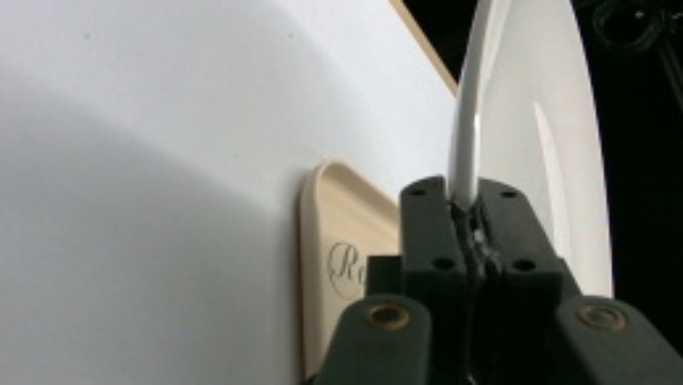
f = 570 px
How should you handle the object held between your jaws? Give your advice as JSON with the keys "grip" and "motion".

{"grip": "keep a firm but gentle hold on the thin rim so it doesn't slip or chip", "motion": "move slowly, avoid knocking it on nearby things, and set it down softly before letting go"}

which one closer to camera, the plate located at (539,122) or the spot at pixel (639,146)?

plate located at (539,122)

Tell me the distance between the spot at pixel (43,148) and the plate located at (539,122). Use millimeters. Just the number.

175

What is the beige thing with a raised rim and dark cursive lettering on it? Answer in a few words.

A shallow tray or dish

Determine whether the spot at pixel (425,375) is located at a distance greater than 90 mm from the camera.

No.

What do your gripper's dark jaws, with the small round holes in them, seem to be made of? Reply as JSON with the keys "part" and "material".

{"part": "gripper jaws", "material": "probably plastic, with brass-coloured metal rings in places"}

